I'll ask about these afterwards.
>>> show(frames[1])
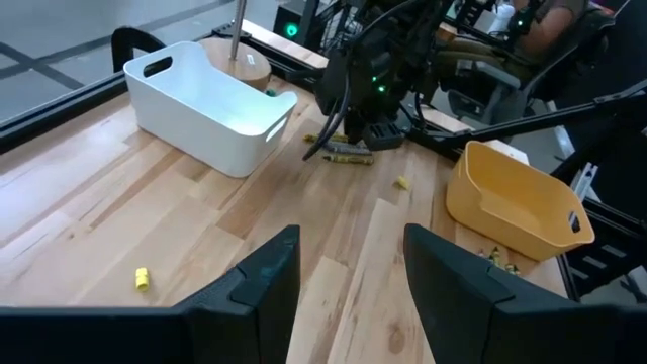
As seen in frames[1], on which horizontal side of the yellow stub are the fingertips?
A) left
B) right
B
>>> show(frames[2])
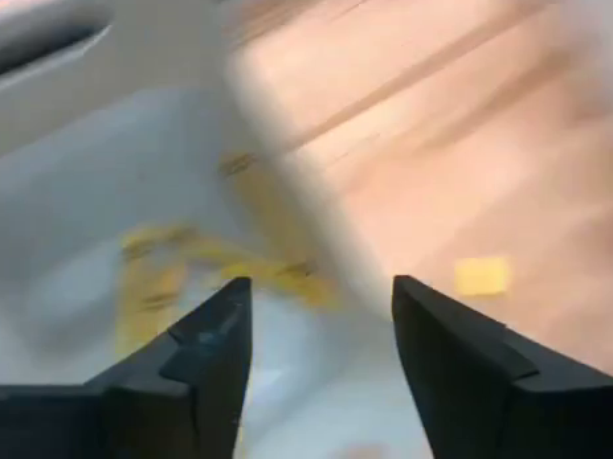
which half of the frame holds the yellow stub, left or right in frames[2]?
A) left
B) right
B
